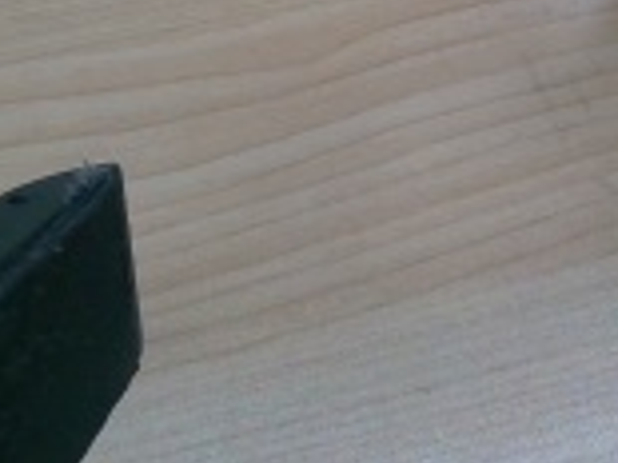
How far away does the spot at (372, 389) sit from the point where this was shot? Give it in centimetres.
17.4 centimetres
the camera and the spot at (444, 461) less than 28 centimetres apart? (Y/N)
Y
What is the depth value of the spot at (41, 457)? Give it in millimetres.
82 millimetres
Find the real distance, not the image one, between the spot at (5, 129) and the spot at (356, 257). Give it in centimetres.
8.8 centimetres
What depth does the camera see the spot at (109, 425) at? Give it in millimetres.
175 millimetres
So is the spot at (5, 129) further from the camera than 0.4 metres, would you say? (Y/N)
N
